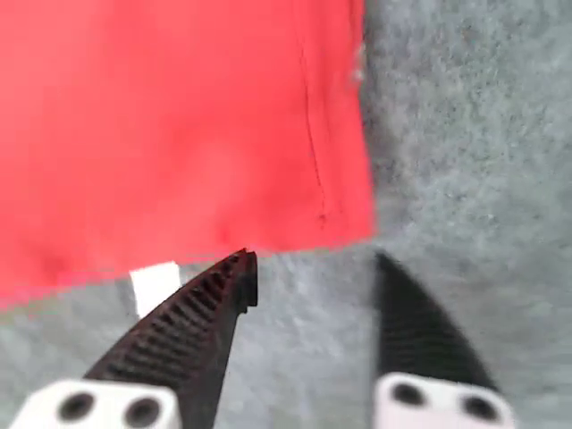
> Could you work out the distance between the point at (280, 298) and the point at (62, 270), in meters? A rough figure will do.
About 0.09 m, straight-line.
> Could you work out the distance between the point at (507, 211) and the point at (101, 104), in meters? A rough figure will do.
About 0.15 m, straight-line.
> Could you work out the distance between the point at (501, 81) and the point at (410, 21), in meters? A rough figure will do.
About 0.04 m, straight-line.
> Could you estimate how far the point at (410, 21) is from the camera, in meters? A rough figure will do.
Approximately 0.14 m.
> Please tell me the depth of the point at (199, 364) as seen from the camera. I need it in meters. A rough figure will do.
I'd say 0.09 m.
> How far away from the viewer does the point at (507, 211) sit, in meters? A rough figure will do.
Roughly 0.15 m from the viewpoint.
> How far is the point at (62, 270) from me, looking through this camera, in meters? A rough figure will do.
It's about 0.17 m away.
